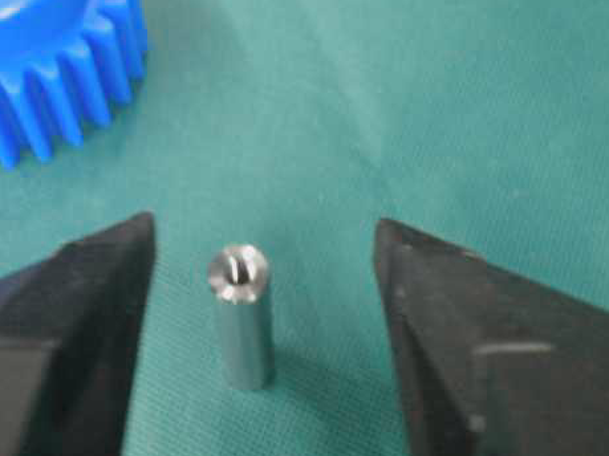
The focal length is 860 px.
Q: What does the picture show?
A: A small metal peg stands on a green surface between two dark gripper fingers, with part of a blue gear in the top left corner.
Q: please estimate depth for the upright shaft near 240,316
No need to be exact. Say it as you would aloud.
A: Seven inches.
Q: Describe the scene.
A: A short, shiny metal cylinder stands upright on a green surface, between two dark, blurry gripper fingers at the left and right edges. Part of a bright blue plastic gear is visible in the top left corner. The rest of the surface in view is empty.
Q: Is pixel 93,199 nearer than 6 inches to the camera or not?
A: Nope.
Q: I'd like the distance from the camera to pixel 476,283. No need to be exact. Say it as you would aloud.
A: Five inches.
